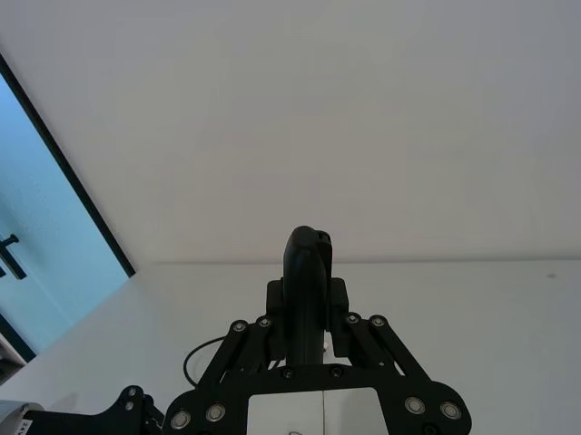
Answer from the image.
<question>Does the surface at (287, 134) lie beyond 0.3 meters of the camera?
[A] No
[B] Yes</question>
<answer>B</answer>
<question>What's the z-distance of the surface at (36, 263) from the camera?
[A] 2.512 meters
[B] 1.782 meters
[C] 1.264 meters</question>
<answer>C</answer>
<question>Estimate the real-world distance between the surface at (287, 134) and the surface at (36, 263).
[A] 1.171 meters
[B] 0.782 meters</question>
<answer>A</answer>
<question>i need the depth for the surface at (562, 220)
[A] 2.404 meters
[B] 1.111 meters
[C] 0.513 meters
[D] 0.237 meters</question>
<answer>C</answer>
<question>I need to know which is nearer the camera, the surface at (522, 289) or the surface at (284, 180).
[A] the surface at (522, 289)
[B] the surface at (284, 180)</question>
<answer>A</answer>
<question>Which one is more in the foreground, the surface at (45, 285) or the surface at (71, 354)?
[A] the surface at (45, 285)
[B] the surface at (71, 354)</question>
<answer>B</answer>
